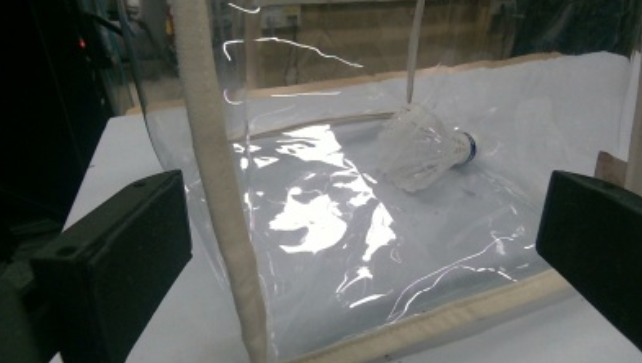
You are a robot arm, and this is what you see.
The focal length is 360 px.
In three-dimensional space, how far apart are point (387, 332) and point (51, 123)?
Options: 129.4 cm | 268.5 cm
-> 129.4 cm
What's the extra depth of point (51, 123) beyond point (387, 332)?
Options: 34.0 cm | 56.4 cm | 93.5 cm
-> 93.5 cm
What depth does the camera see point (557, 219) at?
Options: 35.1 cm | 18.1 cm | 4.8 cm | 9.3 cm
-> 9.3 cm
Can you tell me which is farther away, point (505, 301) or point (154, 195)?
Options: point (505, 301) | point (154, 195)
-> point (505, 301)
